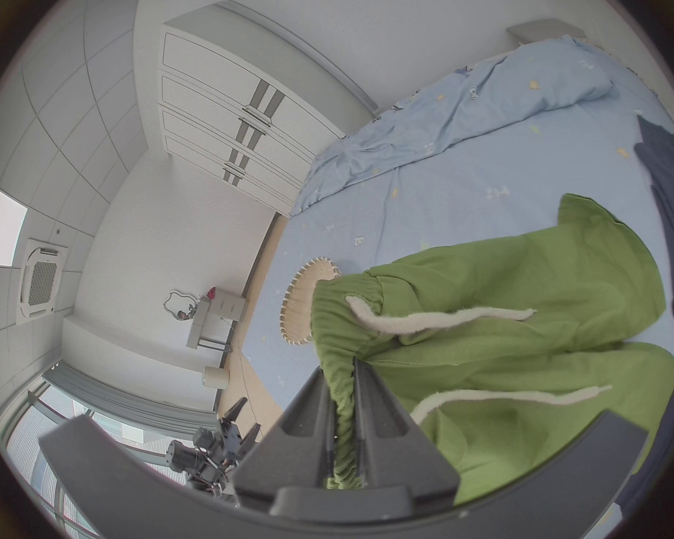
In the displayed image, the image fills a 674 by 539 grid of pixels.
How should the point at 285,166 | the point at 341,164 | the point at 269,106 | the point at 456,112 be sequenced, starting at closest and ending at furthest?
the point at 456,112
the point at 341,164
the point at 269,106
the point at 285,166

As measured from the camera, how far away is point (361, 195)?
68.7 cm

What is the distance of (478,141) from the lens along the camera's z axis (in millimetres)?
370

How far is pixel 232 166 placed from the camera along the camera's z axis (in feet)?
5.442

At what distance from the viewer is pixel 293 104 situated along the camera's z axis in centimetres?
92.5

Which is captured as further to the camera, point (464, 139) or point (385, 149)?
point (385, 149)

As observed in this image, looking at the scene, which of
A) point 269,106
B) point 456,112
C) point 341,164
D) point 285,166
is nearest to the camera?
point 456,112

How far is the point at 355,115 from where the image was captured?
3.744ft

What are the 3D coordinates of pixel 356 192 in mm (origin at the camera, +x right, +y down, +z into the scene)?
(78, -311, 727)

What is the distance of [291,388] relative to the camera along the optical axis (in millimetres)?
544

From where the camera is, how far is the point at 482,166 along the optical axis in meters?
0.345

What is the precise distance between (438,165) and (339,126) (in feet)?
2.962

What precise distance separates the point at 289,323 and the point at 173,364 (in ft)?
10.656

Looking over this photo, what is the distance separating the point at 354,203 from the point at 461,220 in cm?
43.3

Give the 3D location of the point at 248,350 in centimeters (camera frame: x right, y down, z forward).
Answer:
(-47.4, 43.2, 91.1)

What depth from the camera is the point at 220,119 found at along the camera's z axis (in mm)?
1085

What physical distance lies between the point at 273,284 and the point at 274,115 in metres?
1.127

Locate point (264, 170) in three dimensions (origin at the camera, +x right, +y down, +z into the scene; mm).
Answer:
(-707, -953, 1633)

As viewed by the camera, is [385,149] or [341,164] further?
[341,164]

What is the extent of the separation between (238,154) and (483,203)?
1.912 metres

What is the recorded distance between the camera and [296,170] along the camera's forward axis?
60.68 inches

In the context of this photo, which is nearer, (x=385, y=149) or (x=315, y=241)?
(x=385, y=149)

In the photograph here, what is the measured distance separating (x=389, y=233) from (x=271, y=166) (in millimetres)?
1548
